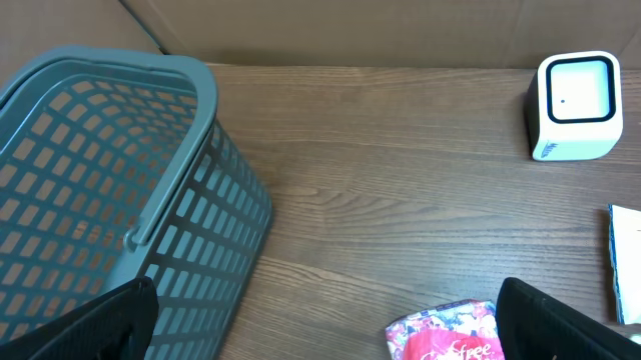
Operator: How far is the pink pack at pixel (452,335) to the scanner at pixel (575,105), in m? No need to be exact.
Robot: 0.33
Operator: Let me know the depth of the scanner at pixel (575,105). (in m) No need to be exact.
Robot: 0.41
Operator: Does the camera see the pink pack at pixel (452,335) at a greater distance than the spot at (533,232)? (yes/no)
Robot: no
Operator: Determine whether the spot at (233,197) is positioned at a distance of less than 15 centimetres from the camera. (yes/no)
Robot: no
